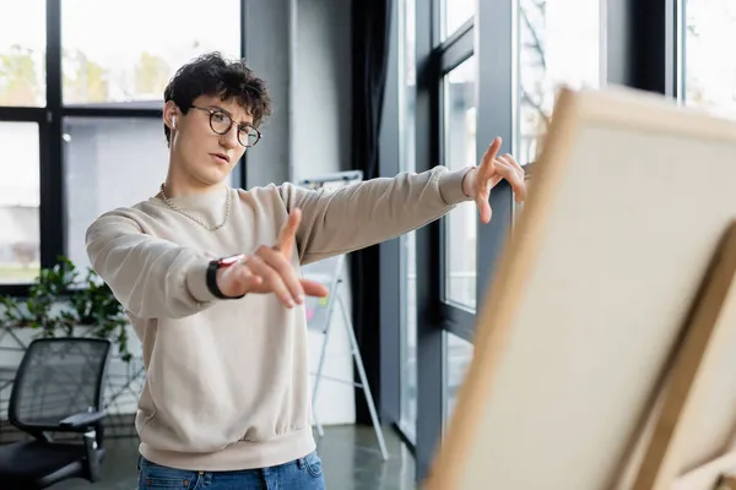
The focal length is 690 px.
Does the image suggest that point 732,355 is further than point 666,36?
No

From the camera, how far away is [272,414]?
1.24 metres

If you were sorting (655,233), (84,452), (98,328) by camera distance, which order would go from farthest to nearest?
(98,328)
(84,452)
(655,233)

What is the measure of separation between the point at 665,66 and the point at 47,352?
10.3ft

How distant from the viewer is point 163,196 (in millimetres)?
1346

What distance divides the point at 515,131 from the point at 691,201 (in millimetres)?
2185

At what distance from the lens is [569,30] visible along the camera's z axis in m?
2.30

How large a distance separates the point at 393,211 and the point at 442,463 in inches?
32.0

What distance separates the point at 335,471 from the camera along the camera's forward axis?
12.6 ft

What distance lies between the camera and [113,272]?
104 cm

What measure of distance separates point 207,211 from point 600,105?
0.96 metres

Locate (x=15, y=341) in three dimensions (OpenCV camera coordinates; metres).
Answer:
(-2.44, 0.67, 4.79)

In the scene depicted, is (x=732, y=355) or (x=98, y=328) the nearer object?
(x=732, y=355)

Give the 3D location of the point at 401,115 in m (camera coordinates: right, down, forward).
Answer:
(0.23, -0.87, 4.66)

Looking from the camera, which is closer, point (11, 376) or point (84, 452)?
point (84, 452)

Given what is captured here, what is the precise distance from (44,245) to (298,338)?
4.40m

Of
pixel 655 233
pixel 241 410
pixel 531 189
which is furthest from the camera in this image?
pixel 241 410

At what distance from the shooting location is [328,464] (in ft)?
13.0

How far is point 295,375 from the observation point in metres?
1.32

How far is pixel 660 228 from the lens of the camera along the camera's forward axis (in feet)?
2.00

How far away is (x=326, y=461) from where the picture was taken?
13.2 feet

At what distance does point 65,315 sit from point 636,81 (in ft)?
12.7

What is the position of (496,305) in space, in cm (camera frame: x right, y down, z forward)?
(9, 4, 51)
